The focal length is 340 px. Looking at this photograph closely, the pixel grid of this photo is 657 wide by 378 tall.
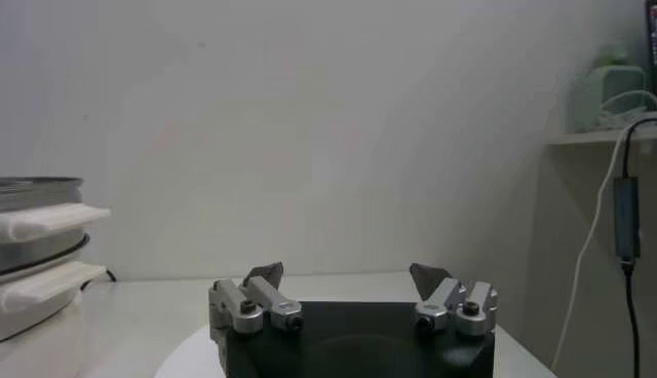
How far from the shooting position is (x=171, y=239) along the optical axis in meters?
0.679

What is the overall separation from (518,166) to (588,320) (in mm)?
400

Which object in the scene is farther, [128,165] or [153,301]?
[128,165]

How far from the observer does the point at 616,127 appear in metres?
0.587

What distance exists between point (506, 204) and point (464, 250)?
5.21 inches

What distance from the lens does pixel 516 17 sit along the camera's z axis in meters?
0.682

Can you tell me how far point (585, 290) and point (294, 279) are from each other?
0.658 m

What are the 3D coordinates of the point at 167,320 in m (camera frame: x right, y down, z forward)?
(-0.244, 0.190, 0.502)

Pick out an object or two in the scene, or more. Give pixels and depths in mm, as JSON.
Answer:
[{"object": "steamer", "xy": [36, 193], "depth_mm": 308}, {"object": "shelf", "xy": [601, 138], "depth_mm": 573}]

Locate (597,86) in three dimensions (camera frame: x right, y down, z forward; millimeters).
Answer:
(517, -206, 656)

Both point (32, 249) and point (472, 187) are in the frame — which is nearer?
point (32, 249)

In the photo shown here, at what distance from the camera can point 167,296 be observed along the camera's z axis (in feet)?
1.961

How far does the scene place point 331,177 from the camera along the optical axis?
688 mm

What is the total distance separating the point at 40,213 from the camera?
296 millimetres

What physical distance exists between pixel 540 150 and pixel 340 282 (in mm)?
507

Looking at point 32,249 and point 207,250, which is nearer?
point 32,249

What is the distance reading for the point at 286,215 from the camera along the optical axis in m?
0.690

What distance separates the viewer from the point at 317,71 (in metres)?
0.662
